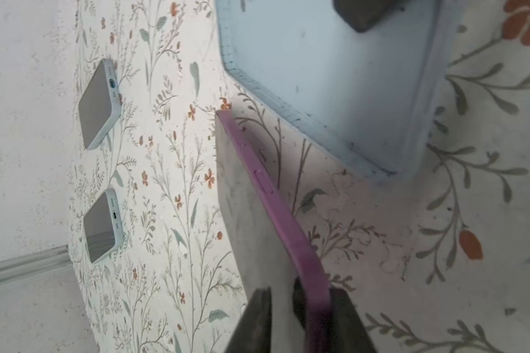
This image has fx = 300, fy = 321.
> Which side, left or right, should the arm veer to avoid clipping the bare phone at (103, 226)?
right
> Sliding the bare phone at (103, 226) straight sideways out of the frame, which way is the longer trip, right or left?
right
